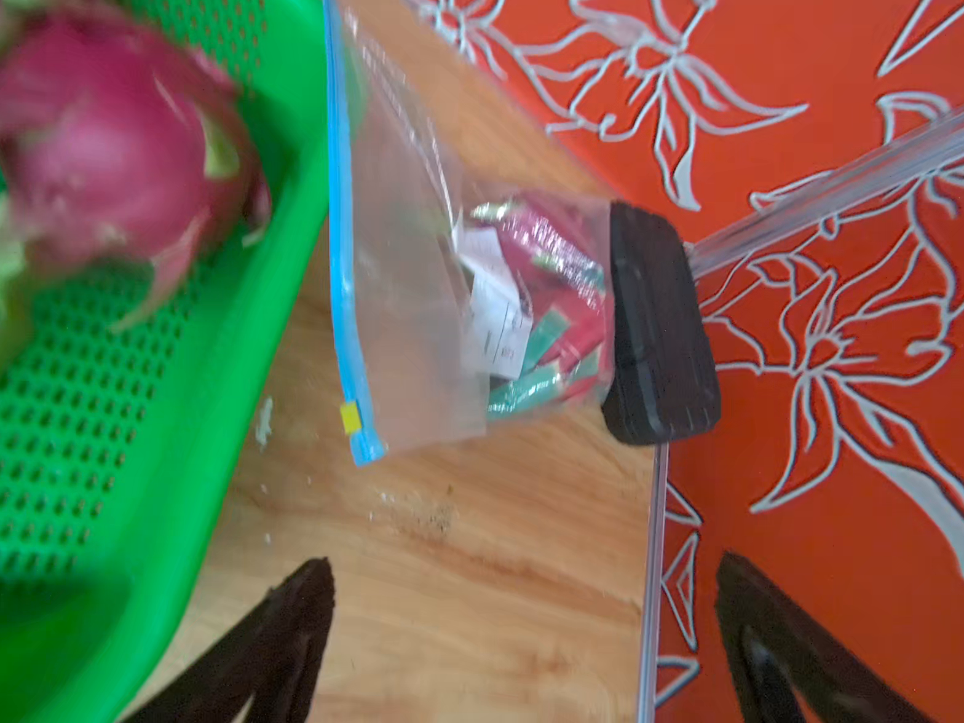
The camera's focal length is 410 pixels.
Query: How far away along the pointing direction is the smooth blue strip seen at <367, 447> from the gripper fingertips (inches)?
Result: 4.0 in more.
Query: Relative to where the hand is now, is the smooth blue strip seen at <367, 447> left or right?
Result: Left, that's it.
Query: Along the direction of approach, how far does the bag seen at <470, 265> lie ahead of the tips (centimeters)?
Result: Still 23.4 cm.
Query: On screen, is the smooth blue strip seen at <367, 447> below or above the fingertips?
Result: In the frame, the smooth blue strip seen at <367, 447> is above the fingertips.
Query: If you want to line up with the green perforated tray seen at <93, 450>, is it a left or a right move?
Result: Confirmed: left.
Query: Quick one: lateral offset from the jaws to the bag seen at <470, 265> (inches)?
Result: 1.7 in left, approximately.
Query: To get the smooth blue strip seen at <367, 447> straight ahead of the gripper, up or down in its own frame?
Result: For pointing at the smooth blue strip seen at <367, 447>, the required vertical shift in the gripper's own frame is down.
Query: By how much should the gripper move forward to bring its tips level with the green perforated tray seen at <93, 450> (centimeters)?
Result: 10.7 cm from the fingertips.
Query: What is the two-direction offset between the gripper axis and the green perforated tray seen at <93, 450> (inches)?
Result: Move the gripper 9.0 in left and 2.2 in down.
